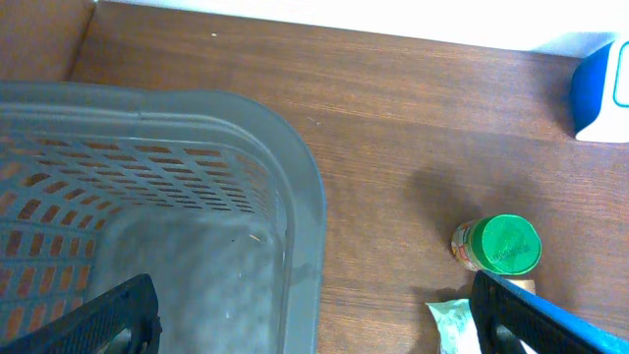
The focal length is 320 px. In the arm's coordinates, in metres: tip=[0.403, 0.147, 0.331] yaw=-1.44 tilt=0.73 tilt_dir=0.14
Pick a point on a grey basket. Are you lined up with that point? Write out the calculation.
Grey basket: pixel (160, 182)
Going straight down, the gripper lands at: (314, 281)
Error right in the image ≈ -0.149 m
Error up in the image ≈ 0.082 m
Image right, in the arm's axes = (cos(yaw), sin(yaw)) = (cos(-1.44), sin(-1.44)) = (0.130, -0.991)
Image up, in the arm's axes = (-sin(yaw), cos(yaw)) = (0.991, 0.130)
Move = error right · image right + error up · image up = -0.149 · (0.130, -0.991) + 0.082 · (0.991, 0.130) = (0.062, 0.158) m
Goal = tip + move = (0.403, 0.147) + (0.062, 0.158) = (0.465, 0.305) m
Length of the move = √(0.062² + 0.158²) = 0.170 m
Lined up (within 0.02 m)? 0.170 ≥ 0.02, so no
